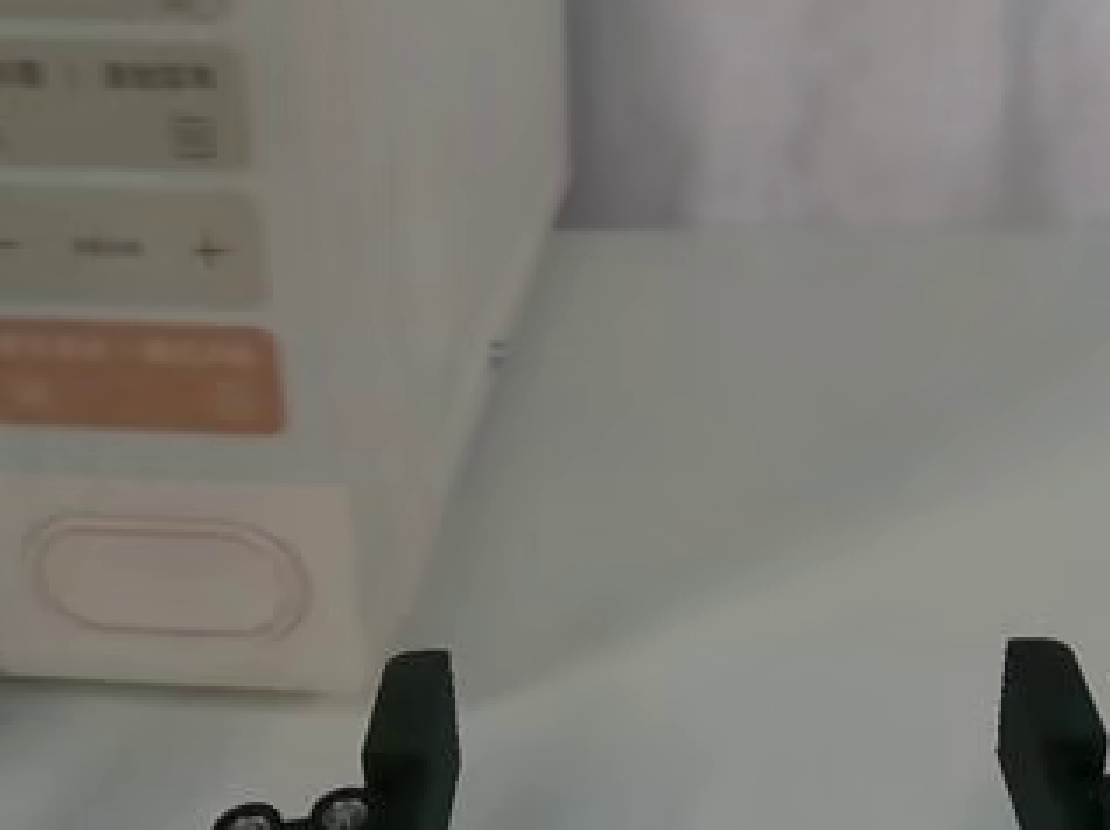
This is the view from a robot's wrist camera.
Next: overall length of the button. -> I'd say 5.6 centimeters.
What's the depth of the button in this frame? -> It's 27.2 centimeters away.
